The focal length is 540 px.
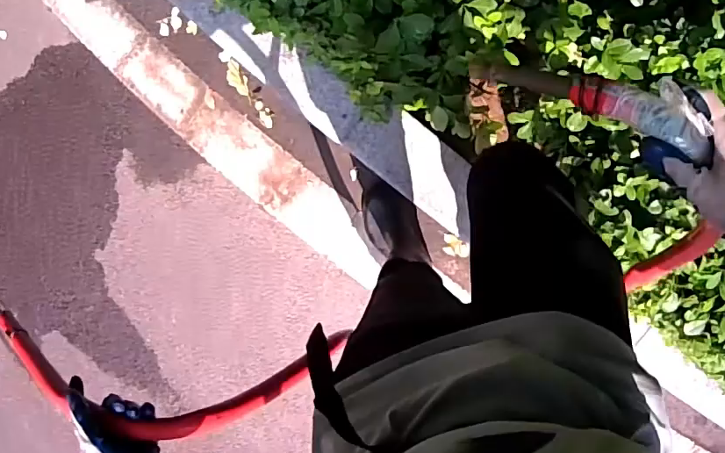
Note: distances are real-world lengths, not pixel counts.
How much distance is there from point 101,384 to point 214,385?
384mm

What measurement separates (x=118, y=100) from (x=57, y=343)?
0.741 meters

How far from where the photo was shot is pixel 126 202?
132.7cm

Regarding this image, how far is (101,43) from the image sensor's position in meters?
1.244

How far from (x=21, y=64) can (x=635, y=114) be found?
1.537 metres

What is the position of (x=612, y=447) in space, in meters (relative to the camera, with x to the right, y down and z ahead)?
(0.161, 0.156, 0.318)

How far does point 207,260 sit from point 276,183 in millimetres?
275

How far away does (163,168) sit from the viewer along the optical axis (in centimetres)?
130.5

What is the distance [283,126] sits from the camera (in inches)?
49.63

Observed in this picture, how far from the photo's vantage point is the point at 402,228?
1246 millimetres

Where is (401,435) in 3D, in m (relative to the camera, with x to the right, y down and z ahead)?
(0.026, 0.176, 0.434)

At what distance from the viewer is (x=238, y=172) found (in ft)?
4.241

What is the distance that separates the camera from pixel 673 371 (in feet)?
3.817

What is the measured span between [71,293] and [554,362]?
136.6 centimetres

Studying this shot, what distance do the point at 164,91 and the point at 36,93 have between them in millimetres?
426

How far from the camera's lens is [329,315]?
135.7 cm

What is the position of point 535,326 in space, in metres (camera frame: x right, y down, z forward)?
(0.161, 0.098, 0.491)

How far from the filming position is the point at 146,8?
1.211 m
